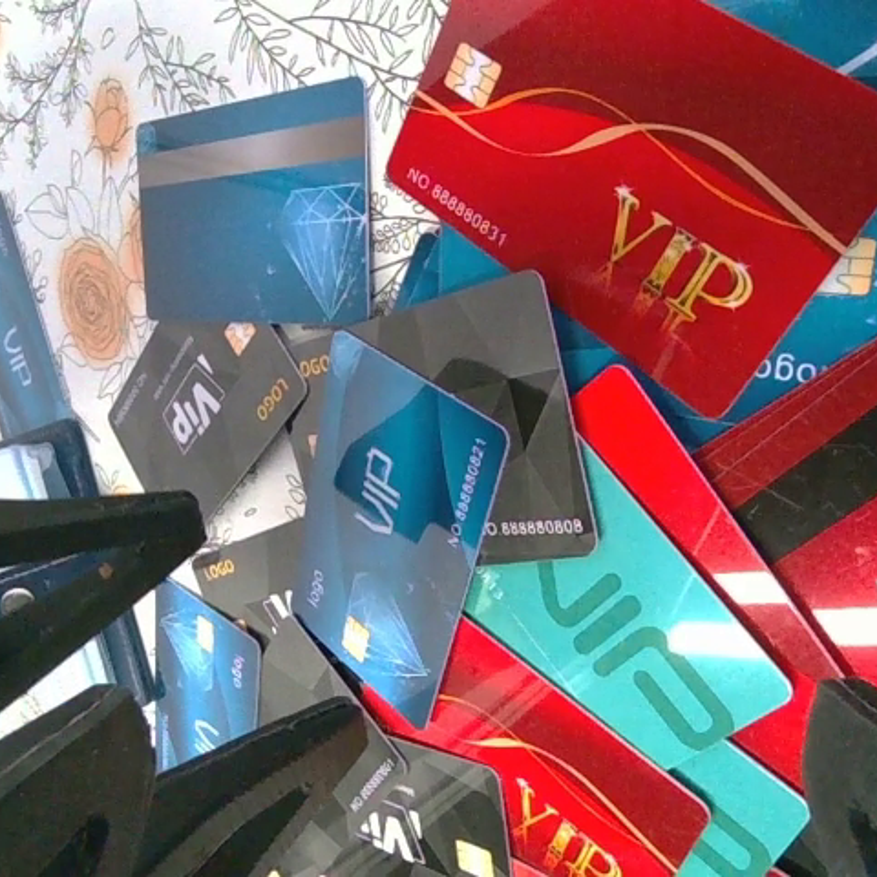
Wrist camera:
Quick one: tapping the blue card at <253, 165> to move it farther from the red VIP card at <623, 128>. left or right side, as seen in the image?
right

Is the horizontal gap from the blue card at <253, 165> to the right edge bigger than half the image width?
yes

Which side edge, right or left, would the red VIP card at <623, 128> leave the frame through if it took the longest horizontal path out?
left

